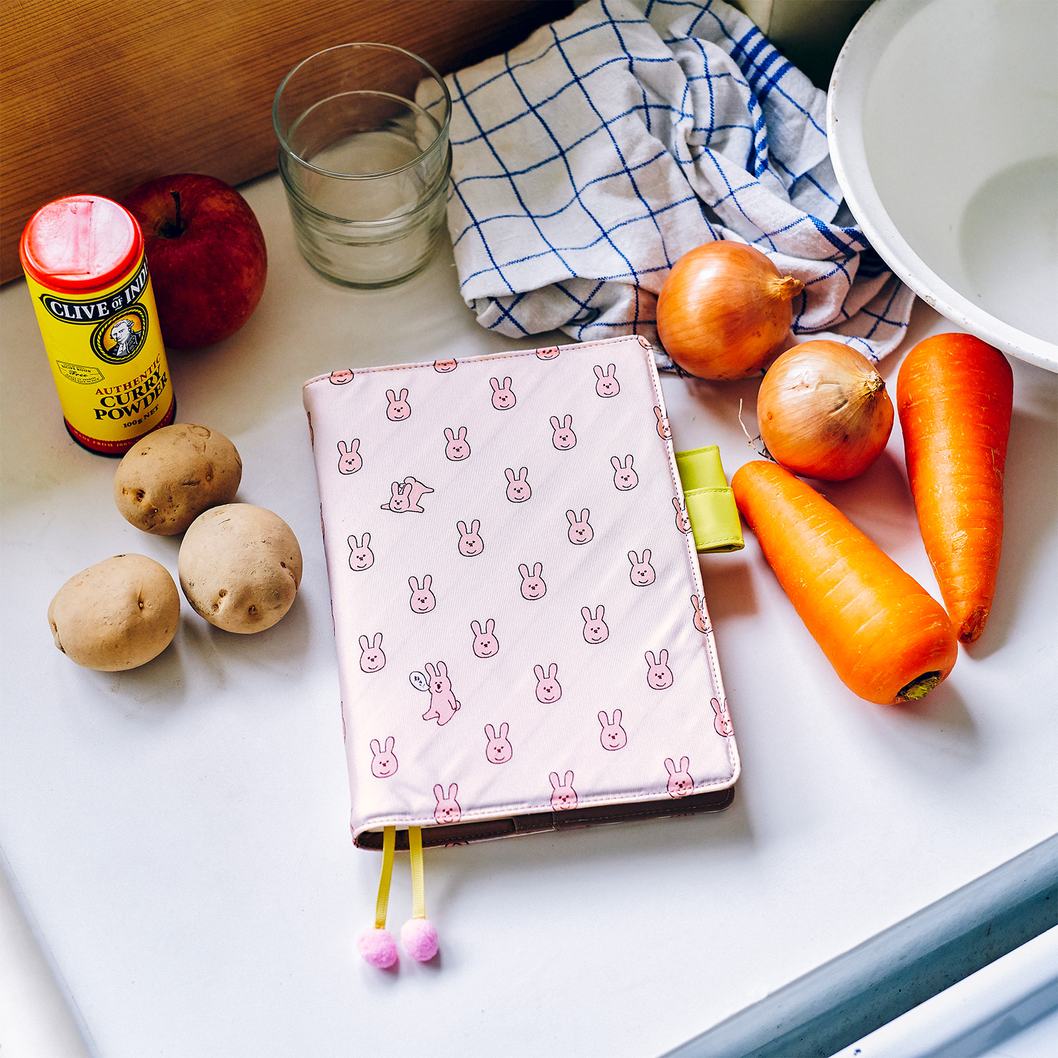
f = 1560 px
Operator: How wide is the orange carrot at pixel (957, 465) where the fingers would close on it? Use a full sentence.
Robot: To grasp the orange carrot at pixel (957, 465), the gripper must open about 4.6 centimetres.
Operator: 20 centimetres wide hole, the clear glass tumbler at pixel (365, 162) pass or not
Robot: Yes.
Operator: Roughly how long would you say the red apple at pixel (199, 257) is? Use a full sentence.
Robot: The physical length of the red apple at pixel (199, 257) comes to roughly 8.3 centimetres.
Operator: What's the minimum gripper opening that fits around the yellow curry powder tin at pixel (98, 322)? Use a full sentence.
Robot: The real width of the yellow curry powder tin at pixel (98, 322) is roughly 5.1 centimetres.
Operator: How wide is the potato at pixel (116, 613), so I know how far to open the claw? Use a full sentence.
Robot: The breadth of the potato at pixel (116, 613) is about 5.7 centimetres.
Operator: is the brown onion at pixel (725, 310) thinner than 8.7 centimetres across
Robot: Yes.
